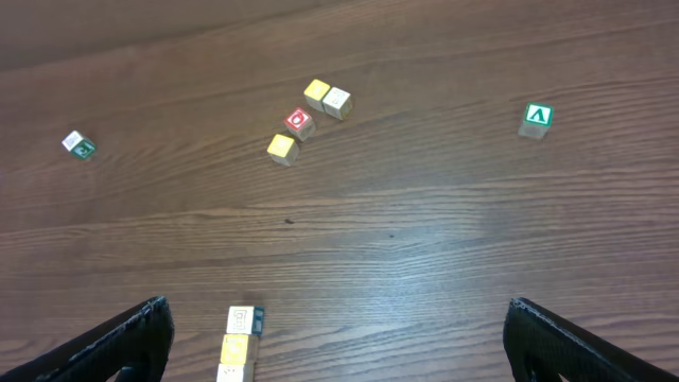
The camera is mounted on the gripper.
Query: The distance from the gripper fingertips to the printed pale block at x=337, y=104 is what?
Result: 41.8 cm
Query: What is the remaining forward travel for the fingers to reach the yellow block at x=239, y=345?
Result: 20.1 cm
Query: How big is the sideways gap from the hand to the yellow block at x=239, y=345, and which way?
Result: left: 10.9 cm
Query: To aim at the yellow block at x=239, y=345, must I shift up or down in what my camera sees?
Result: down
